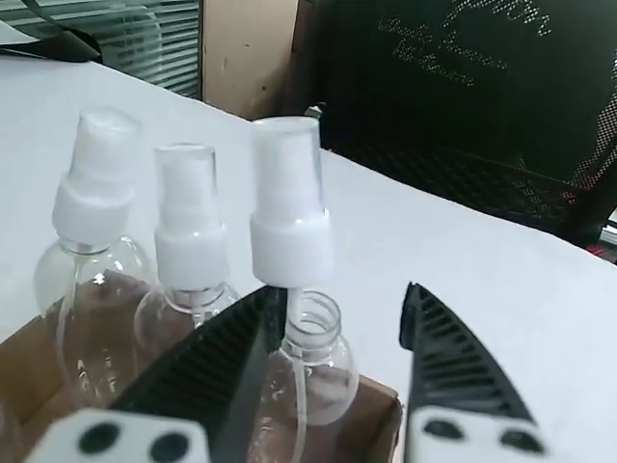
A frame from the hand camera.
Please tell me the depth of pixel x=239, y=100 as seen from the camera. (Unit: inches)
approximately 51.0 in
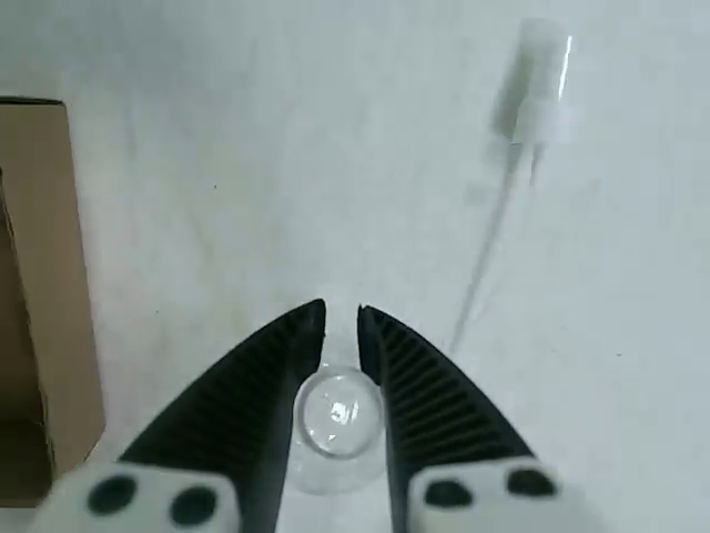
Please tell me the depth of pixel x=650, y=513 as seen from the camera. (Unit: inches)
approximately 10.6 in
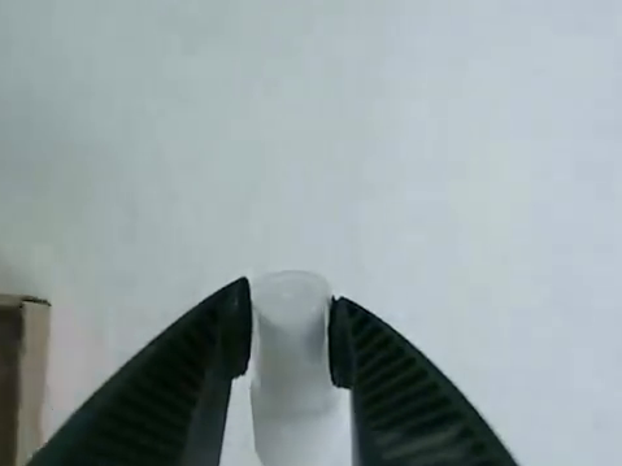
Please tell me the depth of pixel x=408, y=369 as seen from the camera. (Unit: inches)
approximately 4.3 in
